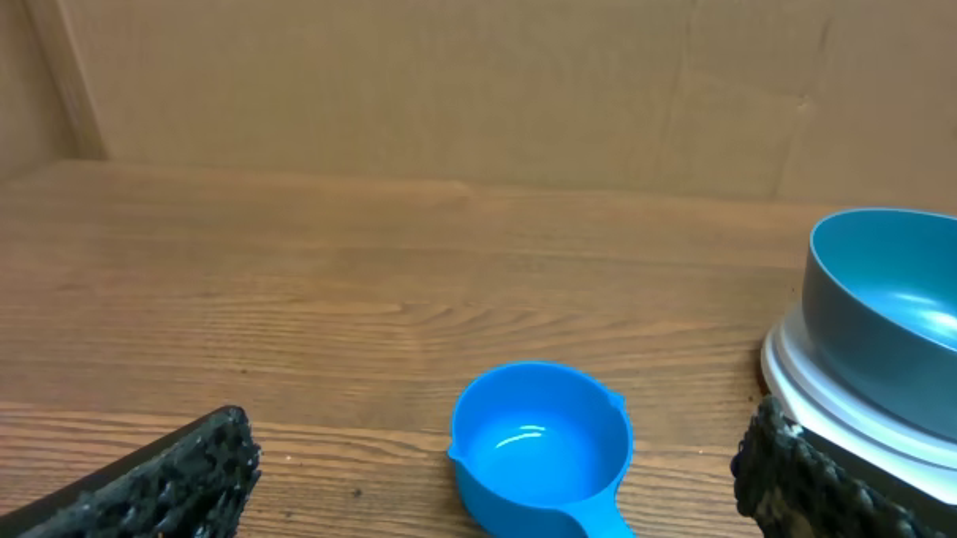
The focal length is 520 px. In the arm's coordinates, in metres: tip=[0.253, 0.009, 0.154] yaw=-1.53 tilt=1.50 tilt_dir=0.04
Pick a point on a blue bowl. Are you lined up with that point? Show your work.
Blue bowl: pixel (908, 271)
Where the gripper would land if lowered straight down: below the image
Gap right in the image: about 0.284 m
Gap up in the image: about 0.234 m
Image right, in the arm's axes = (cos(yaw), sin(yaw)) = (cos(-1.53), sin(-1.53)) = (0.041, -0.999)
Image up, in the arm's axes = (-sin(yaw), cos(yaw)) = (0.999, 0.041)
Move = gap right * image right + gap up * image up = 0.284 * (0.041, -0.999) + 0.234 * (0.999, 0.041) = (0.245, -0.274) m
Target = tip + move = (0.253, 0.009) + (0.245, -0.274) = (0.498, -0.265) m
Length of the move = sqrt(0.245^2 + (-0.274)^2) = 0.368 m
Lined up (within 0.02 m)? 0.368 >= 0.02, so no
